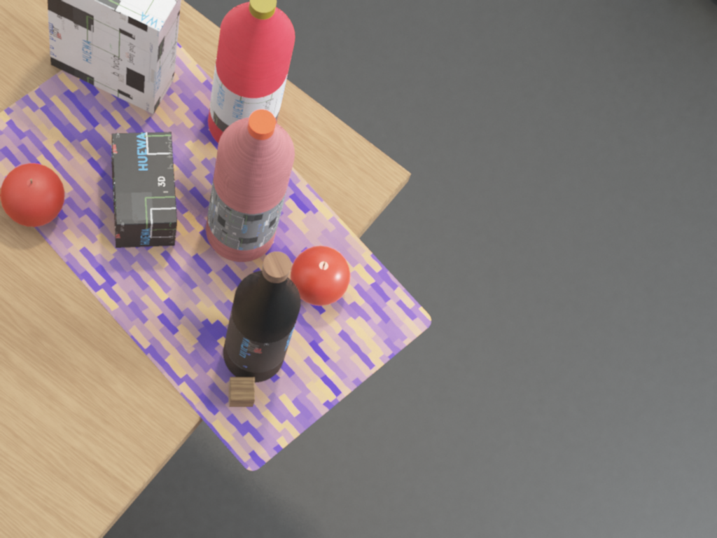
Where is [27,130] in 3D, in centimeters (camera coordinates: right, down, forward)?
(-41.9, -17.5, 218.7)

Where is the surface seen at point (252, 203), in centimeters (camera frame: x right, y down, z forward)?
(-12.2, -7.6, 199.1)

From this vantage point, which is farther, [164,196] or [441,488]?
[441,488]

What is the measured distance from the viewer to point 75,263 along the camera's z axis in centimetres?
213.2

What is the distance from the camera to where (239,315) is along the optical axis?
1.937 m

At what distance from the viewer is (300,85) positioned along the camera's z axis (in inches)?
126.15

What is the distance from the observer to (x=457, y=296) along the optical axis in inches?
121.84

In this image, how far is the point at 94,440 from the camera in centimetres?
205.6

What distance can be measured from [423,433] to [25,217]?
1.096 m

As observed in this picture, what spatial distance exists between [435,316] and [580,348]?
10.52 inches

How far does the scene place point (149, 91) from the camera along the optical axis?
7.107ft

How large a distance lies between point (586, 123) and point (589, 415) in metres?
0.575

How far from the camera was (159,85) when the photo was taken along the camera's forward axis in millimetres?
2165

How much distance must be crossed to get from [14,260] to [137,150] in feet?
0.670

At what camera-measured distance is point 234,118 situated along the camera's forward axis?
83.93 inches

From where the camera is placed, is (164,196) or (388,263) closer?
(164,196)
